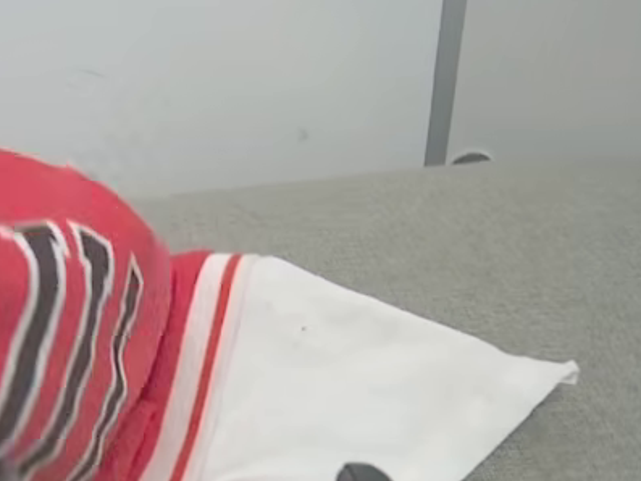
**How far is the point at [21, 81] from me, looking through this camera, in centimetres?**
About 57.1 cm.

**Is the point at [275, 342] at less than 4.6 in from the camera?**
No.

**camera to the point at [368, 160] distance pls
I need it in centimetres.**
About 66.0 cm.

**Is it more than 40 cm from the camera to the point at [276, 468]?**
No.

